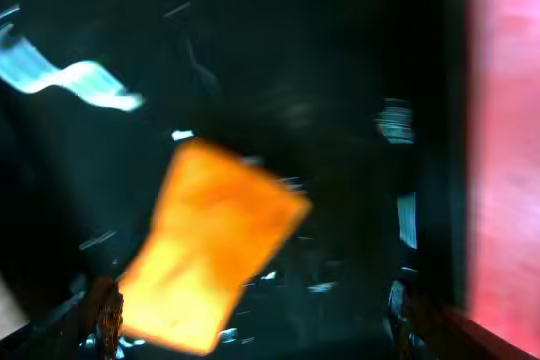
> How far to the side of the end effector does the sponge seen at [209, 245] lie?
21 millimeters left
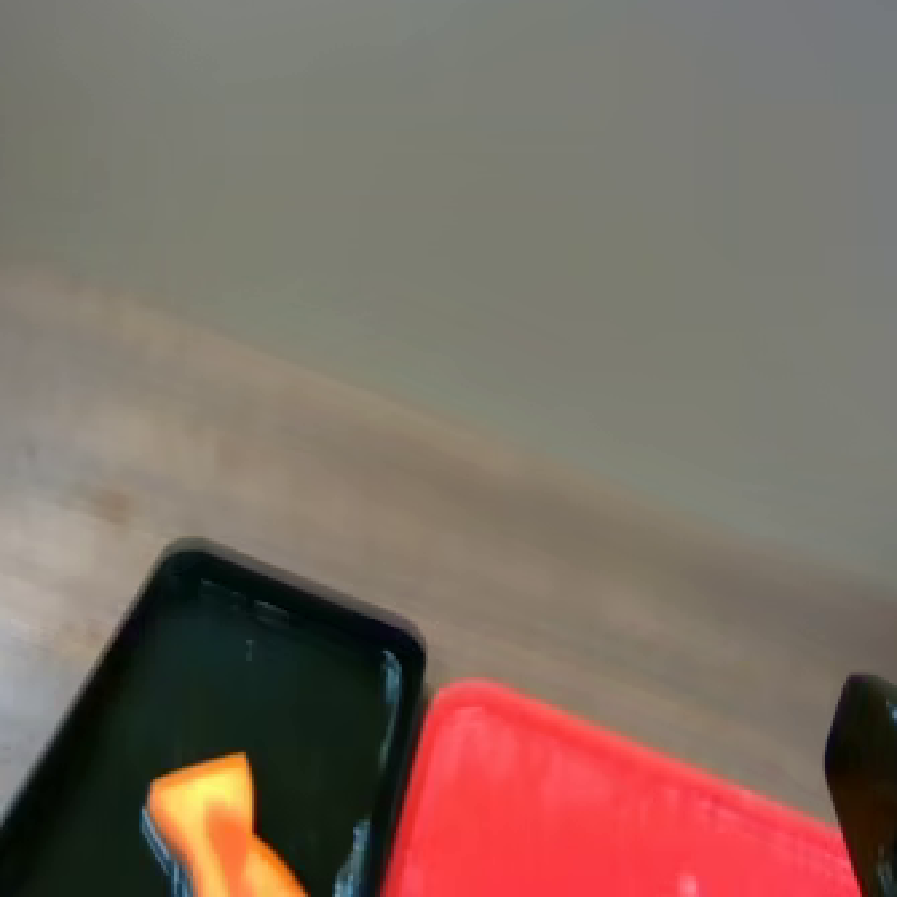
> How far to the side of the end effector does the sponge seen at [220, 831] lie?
91 millimeters left
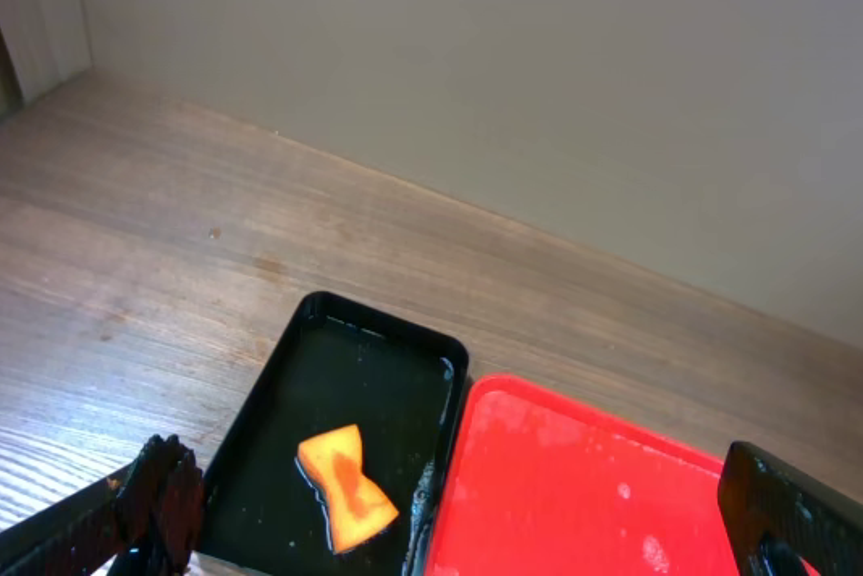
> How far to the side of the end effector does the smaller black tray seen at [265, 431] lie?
178 millimeters left
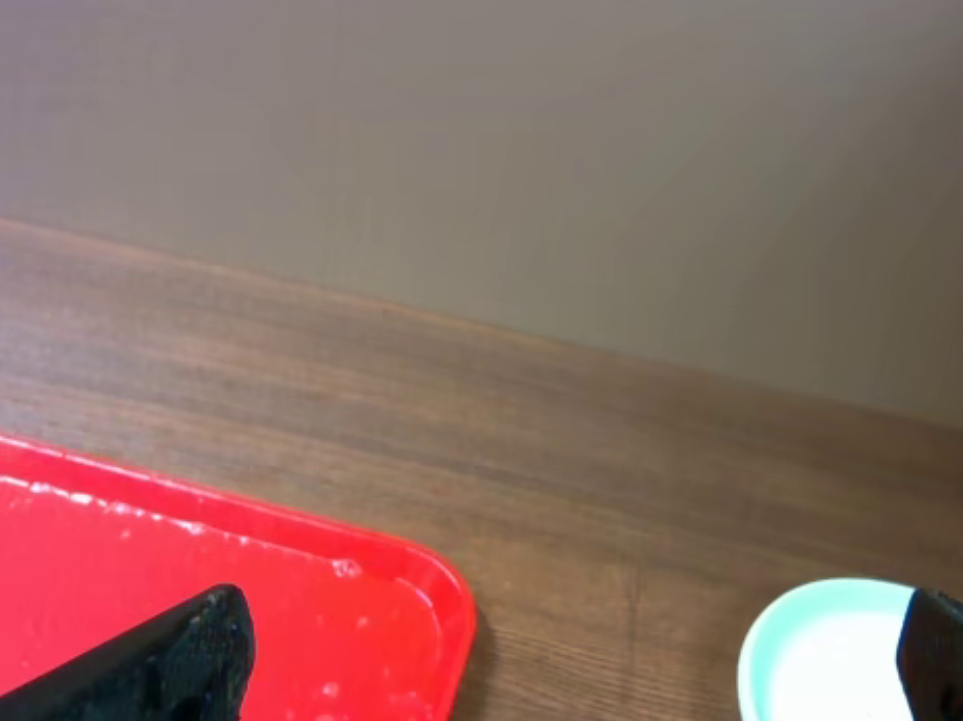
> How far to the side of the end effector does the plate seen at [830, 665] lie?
128 millimeters right
